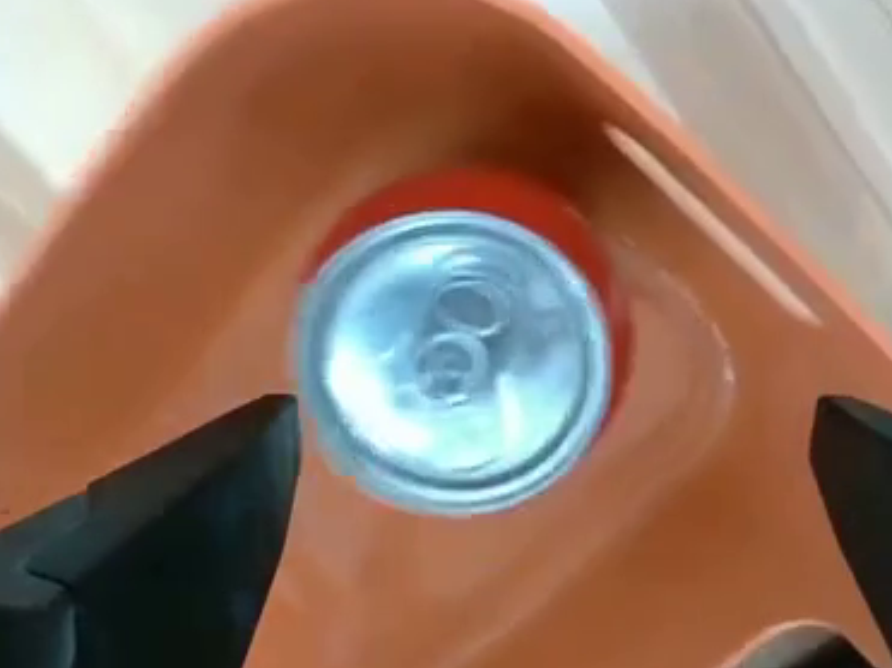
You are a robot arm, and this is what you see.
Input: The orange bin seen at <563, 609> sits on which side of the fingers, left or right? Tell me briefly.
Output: Right, no doubt.
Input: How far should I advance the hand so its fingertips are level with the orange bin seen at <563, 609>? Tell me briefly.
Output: 12.5 centimeters ahead.
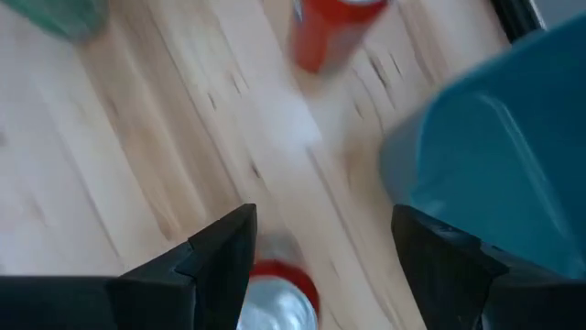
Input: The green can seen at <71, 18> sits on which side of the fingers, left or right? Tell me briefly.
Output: Left, no doubt.
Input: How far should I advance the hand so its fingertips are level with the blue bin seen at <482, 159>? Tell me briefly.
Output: 19.2 centimeters ahead.
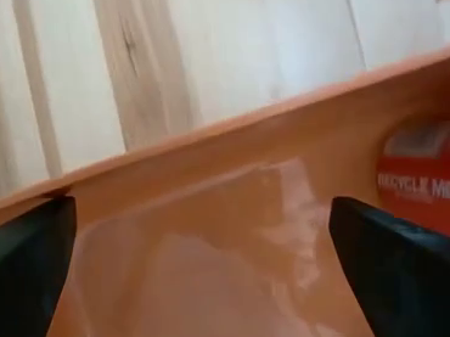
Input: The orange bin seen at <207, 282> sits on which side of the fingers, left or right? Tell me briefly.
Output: Right, no doubt.
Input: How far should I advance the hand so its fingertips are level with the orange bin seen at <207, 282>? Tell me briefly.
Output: 7.9 centimeters ahead.
